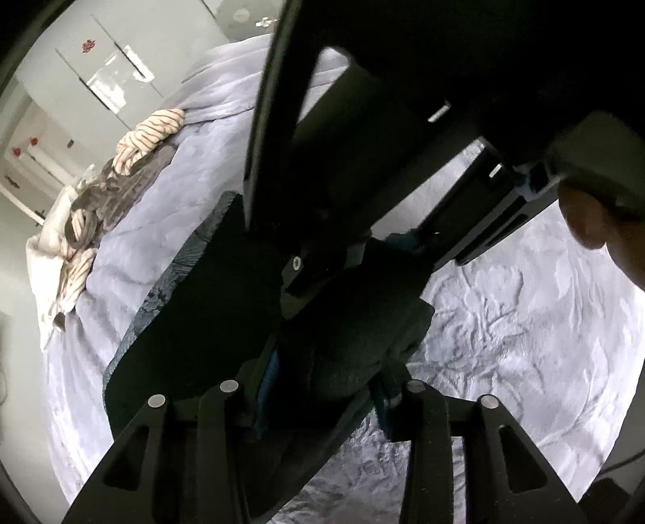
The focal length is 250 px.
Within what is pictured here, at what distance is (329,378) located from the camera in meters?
0.10

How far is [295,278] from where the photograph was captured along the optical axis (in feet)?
0.34

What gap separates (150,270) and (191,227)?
0.09m

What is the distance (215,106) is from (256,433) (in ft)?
2.10

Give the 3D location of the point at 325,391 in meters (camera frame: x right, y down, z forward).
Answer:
(0.001, 0.050, 0.100)

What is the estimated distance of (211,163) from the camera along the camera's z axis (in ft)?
1.16

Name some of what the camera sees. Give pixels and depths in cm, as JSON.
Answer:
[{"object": "dark pants", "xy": [194, 323], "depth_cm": 17.0}, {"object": "pale lilac bed sheet", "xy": [504, 343], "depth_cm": 12.2}]

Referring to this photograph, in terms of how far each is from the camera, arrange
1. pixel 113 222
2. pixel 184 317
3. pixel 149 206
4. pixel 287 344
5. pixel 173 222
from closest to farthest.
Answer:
1. pixel 287 344
2. pixel 184 317
3. pixel 173 222
4. pixel 149 206
5. pixel 113 222

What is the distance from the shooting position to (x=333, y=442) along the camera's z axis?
115mm

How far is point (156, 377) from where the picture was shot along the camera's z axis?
15.2 centimetres

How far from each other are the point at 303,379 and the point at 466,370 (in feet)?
0.33

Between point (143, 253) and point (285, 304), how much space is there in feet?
1.08

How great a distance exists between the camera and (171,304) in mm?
179

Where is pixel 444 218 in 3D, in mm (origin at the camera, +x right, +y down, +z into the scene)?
(51, -24, 95)

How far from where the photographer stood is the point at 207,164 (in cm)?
36.0

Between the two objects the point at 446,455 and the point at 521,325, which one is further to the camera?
the point at 521,325

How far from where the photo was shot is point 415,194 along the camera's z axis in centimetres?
19.9
